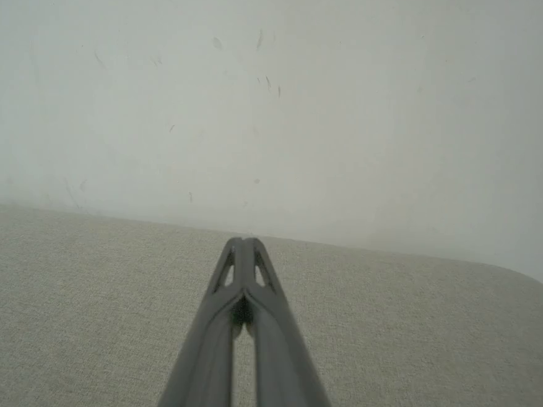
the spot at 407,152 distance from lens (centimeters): 50
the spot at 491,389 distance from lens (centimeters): 25
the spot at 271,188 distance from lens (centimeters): 55
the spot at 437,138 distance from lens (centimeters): 48
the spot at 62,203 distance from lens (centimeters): 62
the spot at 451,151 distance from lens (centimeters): 49
